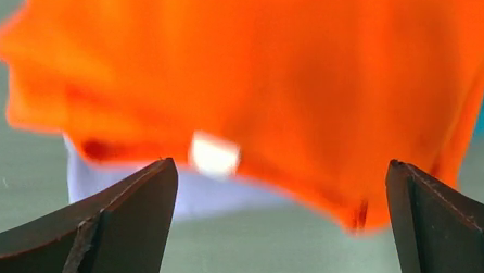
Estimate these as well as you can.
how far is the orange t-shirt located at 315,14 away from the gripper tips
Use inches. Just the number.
2.7
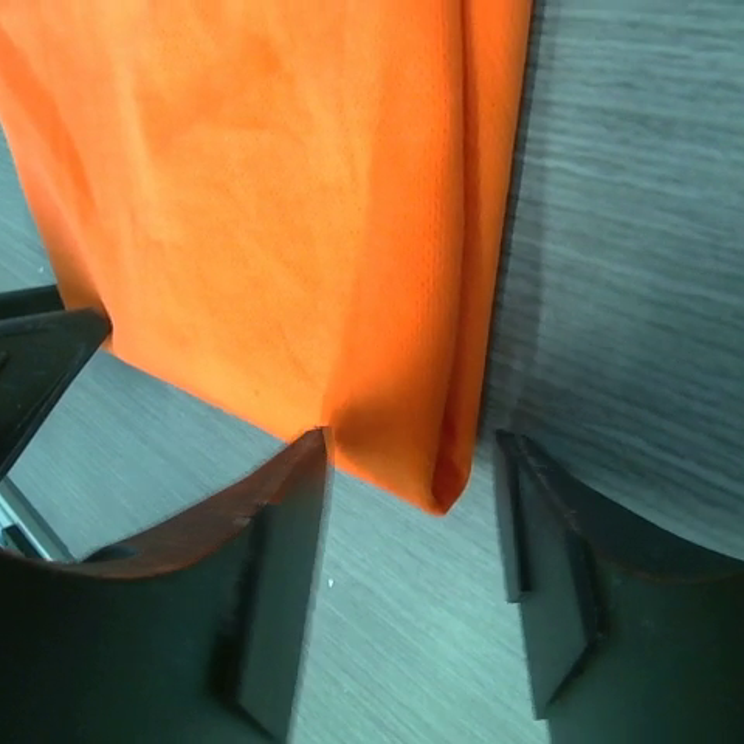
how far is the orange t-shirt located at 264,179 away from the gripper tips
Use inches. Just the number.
3.1
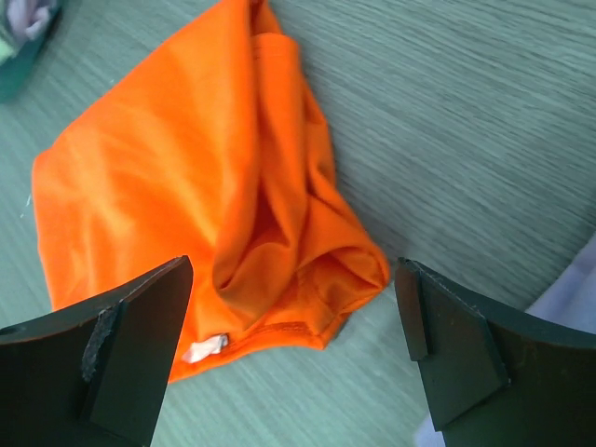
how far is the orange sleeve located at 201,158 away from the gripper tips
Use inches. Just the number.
3.6
